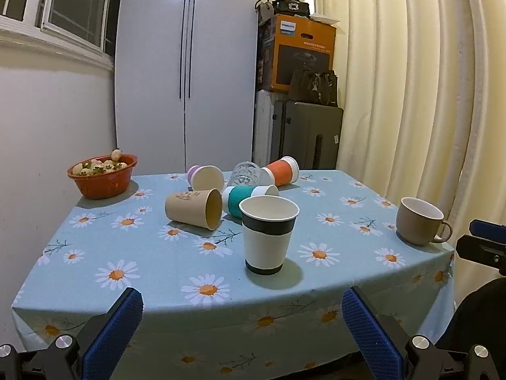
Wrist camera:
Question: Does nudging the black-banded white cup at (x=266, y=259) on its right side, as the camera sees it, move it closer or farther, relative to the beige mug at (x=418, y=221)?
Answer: farther

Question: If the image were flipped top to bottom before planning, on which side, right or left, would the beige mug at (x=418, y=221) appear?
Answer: right

